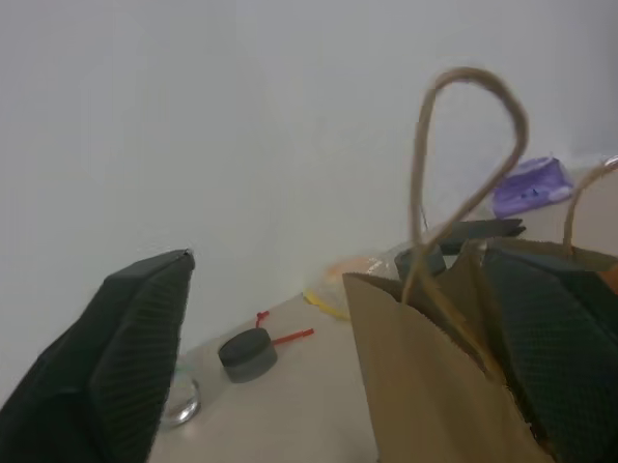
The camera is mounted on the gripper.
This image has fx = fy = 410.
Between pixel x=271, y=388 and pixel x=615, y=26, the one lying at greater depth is pixel x=615, y=26.
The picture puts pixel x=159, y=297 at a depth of 8 cm.
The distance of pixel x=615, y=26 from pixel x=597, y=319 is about 116 cm.
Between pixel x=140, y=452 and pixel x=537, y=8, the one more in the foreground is pixel x=140, y=452.
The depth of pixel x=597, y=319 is 6 cm.
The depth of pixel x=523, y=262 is 9 cm.
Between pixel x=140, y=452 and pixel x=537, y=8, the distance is 103 cm.
